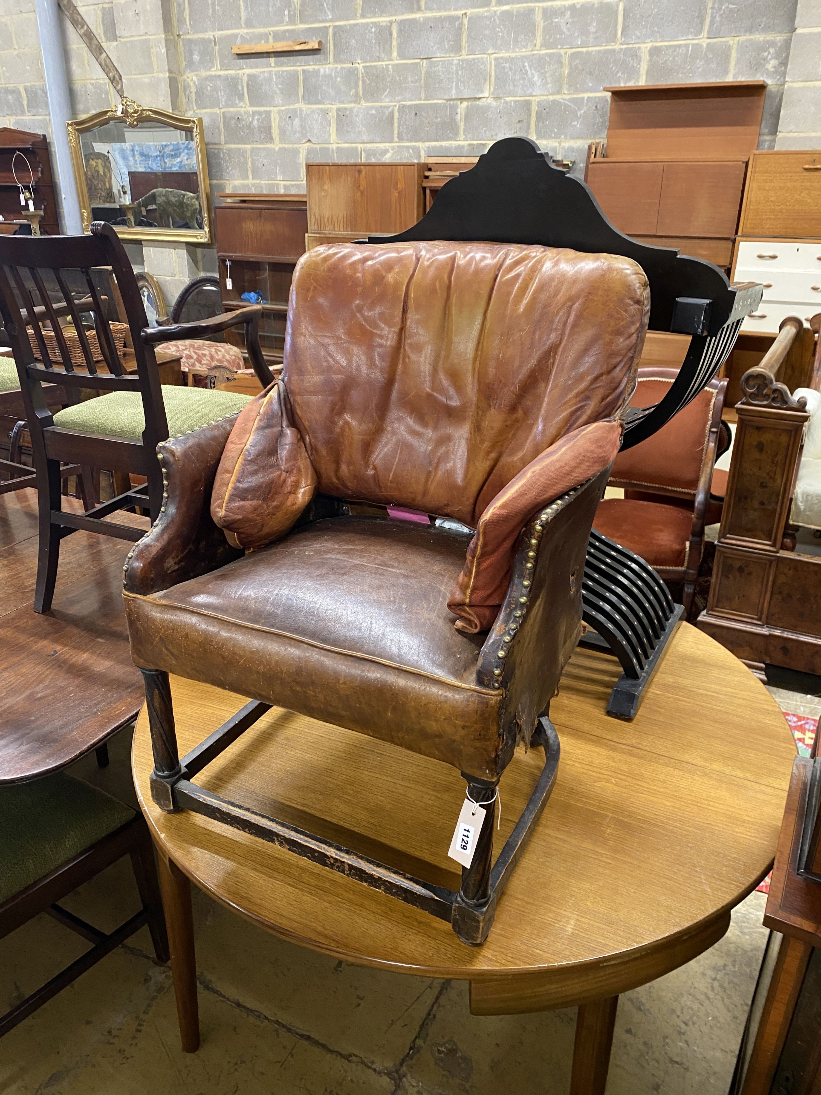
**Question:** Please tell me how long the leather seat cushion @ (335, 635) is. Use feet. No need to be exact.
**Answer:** 2

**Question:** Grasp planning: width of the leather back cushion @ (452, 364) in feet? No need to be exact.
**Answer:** 2

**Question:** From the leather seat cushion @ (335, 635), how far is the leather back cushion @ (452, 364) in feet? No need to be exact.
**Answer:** 2

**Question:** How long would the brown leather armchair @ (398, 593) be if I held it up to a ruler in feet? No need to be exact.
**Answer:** 3

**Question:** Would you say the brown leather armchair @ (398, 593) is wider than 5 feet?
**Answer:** no

